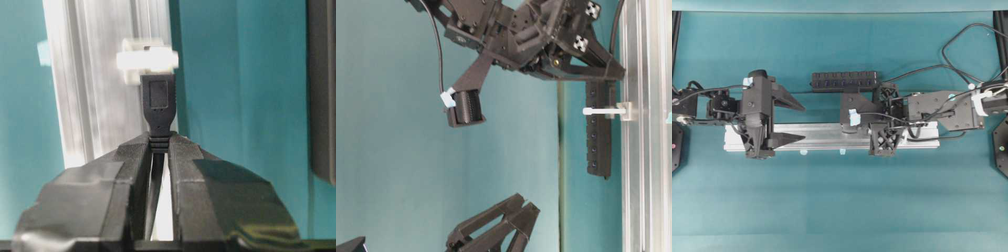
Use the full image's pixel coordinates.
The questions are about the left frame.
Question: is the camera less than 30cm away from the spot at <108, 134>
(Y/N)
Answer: Y

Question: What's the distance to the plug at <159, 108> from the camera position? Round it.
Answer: About 14cm

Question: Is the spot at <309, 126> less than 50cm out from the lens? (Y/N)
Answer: Y

